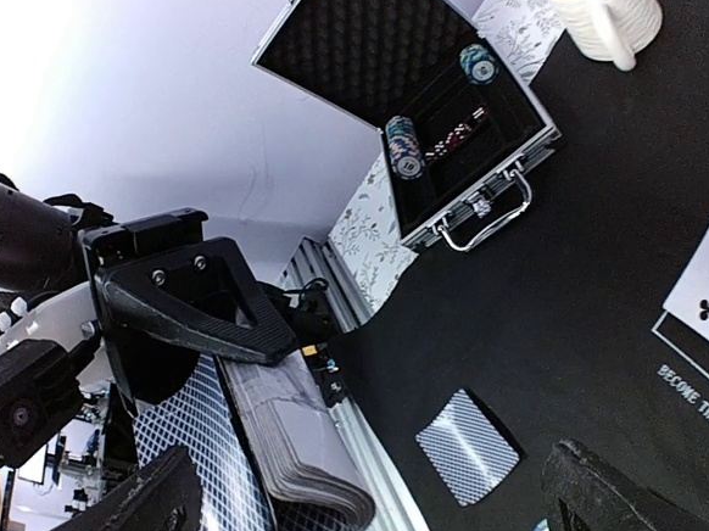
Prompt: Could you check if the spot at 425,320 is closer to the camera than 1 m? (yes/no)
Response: Yes

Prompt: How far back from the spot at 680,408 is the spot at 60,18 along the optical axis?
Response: Behind the spot at 680,408, at a greater camera distance, sits the spot at 60,18, by 0.19 m.

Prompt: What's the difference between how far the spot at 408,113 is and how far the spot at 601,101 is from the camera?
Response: The camera's distance to the spot at 408,113 is greater than its distance to the spot at 601,101 by 0.21 m.

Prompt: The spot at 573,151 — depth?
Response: The spot at 573,151 sits 0.33 m from the camera.

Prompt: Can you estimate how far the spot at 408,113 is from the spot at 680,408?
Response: Measured point to point, the spot at 680,408 and the spot at 408,113 are 0.46 m apart.

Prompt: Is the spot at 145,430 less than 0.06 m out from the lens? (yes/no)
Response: No

